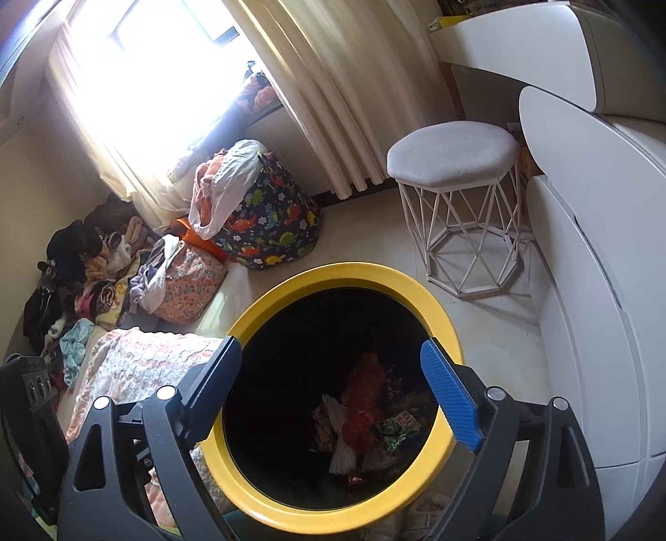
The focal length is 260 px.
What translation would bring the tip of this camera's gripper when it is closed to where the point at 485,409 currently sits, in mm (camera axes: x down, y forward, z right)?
(7, -66, 49)

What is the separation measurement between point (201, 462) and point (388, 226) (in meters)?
1.077

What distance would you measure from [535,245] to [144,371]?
0.911 meters

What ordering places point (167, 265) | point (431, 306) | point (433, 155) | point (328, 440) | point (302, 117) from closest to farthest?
point (431, 306) < point (328, 440) < point (433, 155) < point (302, 117) < point (167, 265)

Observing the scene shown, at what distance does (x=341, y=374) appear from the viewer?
386 mm

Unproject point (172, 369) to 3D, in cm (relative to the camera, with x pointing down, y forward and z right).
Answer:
(15.4, 33.3, -25.5)

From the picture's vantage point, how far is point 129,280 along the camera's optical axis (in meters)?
1.351

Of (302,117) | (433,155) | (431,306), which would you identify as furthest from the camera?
(302,117)

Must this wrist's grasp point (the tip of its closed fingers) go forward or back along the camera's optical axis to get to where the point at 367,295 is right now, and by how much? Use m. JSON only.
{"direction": "forward", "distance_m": 0.138}

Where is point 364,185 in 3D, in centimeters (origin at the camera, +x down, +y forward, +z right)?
(-41.5, 114.8, 15.3)

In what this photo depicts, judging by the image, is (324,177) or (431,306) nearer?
(431,306)

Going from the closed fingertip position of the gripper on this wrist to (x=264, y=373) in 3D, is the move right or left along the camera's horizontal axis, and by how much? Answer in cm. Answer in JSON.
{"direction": "left", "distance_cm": 8.6}

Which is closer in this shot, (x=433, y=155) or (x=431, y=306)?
(x=431, y=306)

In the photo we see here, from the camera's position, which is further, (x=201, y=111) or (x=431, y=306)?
(x=201, y=111)

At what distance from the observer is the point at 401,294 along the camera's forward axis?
8.76 inches

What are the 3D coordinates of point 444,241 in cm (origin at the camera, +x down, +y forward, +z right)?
(-12.0, 89.1, 42.6)

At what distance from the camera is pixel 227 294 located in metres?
1.381

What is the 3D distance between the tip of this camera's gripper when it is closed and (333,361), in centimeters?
25.7

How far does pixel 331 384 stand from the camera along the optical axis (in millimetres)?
387

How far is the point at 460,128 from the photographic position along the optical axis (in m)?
0.541

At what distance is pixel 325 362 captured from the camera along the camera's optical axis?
363mm

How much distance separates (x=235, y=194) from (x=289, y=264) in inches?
18.04

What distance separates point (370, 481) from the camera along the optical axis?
250mm

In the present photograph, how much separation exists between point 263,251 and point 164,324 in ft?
3.028

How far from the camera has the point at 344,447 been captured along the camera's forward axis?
0.995ft

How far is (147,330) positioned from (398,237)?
5.368 feet

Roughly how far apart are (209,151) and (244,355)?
4.431 feet
